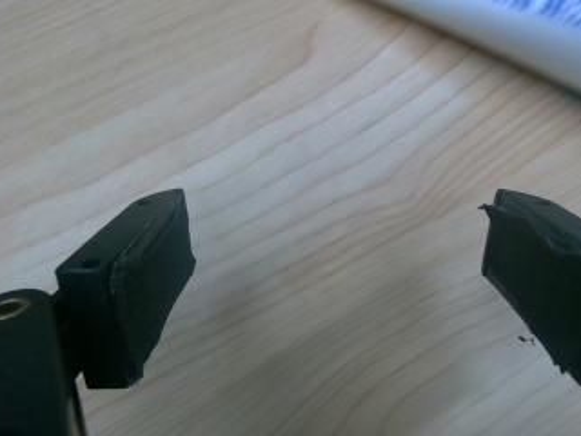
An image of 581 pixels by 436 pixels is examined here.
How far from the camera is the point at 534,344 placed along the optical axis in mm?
112

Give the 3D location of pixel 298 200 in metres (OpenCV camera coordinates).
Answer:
(0.003, -0.006, 0.128)

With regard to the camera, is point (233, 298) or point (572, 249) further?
point (233, 298)

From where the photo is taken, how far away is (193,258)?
11.6 centimetres

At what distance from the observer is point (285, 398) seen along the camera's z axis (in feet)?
0.36

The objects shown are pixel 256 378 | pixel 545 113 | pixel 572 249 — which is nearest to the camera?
pixel 572 249

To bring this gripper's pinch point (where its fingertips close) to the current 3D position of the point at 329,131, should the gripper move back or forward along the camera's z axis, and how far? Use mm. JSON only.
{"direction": "forward", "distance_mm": 25}

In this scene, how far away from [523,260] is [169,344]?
96 mm

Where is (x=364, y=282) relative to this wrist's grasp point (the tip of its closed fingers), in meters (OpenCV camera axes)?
(0.007, 0.018, 0.008)

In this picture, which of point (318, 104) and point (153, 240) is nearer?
point (153, 240)

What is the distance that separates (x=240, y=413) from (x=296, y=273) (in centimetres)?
4.2

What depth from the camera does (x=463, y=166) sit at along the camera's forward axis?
0.427 ft

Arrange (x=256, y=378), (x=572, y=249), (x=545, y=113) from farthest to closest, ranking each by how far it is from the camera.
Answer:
(x=545, y=113) > (x=256, y=378) > (x=572, y=249)

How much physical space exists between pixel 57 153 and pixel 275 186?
75mm

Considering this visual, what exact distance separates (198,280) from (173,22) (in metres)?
0.10

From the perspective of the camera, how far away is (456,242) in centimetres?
12.2

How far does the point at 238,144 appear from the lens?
135 millimetres

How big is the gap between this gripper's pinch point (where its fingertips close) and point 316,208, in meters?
0.02

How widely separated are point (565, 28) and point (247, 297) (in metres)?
0.13

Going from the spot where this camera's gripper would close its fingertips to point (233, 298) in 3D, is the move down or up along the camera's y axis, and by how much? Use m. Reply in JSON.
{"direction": "down", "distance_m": 0.022}

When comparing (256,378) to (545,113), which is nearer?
(256,378)

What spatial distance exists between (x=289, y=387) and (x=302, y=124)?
3.33 inches

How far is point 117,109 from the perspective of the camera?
5.55 inches

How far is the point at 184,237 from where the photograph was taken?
97 mm

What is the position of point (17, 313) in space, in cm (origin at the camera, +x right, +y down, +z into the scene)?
(-4.5, 1.6, 6.7)

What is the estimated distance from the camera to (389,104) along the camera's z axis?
0.14 meters

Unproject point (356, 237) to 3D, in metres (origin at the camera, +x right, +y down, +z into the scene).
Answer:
(0.021, 0.006, 0.124)
